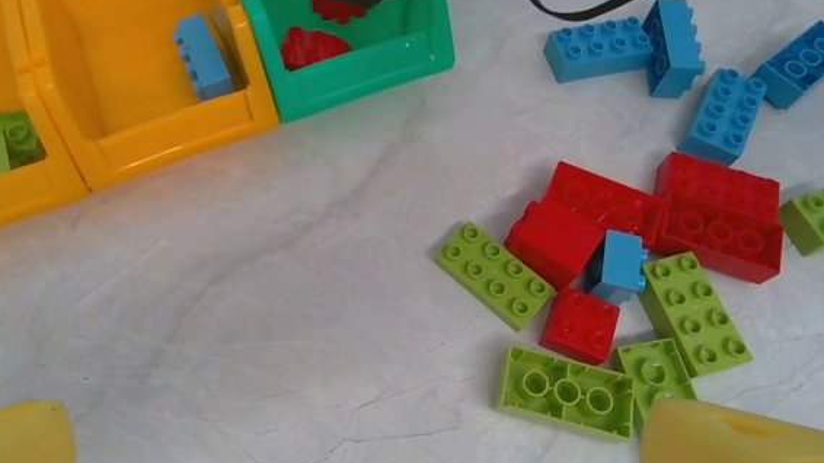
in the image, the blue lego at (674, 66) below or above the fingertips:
Above
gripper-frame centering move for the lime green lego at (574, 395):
Right 11.2 cm / down 13.6 cm
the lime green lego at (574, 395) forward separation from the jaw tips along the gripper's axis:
15.0 cm
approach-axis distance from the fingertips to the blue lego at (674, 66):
30.0 cm
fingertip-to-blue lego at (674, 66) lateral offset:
Right 20.8 cm
